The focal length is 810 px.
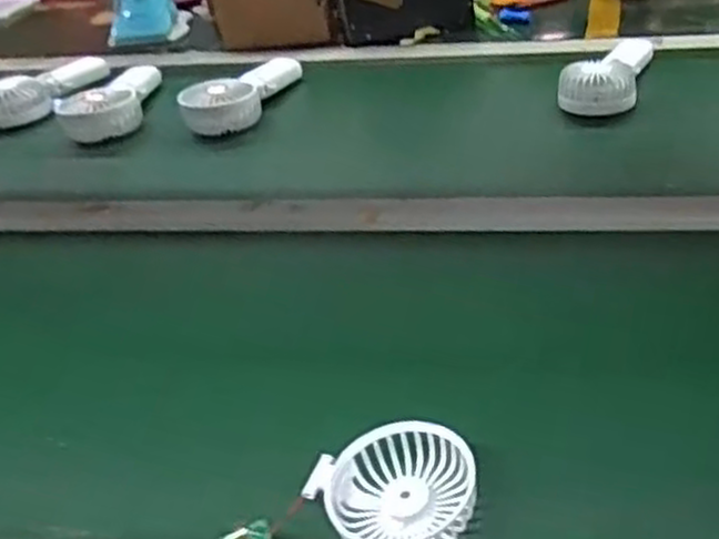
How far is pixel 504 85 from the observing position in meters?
0.969

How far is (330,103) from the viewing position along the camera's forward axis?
1.060 metres

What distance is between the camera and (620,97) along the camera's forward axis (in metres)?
0.875

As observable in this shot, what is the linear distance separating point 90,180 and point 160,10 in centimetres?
36.2

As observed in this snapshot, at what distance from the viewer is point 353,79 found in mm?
1065

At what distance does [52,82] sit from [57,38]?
467 millimetres

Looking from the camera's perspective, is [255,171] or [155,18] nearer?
[255,171]

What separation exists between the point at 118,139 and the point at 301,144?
215mm

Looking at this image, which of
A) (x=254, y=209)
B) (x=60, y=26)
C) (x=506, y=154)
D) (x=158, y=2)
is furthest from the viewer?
(x=60, y=26)

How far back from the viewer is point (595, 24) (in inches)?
42.47

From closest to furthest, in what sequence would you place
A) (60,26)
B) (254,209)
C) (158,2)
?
1. (254,209)
2. (158,2)
3. (60,26)

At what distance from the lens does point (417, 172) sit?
101.0 centimetres

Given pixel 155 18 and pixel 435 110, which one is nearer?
pixel 435 110

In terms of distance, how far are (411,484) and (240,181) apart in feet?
1.947

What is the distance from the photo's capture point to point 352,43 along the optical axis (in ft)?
3.743

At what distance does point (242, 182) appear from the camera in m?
1.039

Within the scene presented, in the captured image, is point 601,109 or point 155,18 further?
point 155,18

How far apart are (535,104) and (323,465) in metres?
0.569

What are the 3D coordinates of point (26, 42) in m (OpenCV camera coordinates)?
(-0.566, -0.403, 1.585)

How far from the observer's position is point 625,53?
37.63 inches

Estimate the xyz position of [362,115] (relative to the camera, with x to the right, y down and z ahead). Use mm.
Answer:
(8, -195, 1046)

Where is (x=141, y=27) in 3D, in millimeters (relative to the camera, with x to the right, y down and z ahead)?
(-317, -371, 1328)

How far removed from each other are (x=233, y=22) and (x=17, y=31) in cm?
58.5
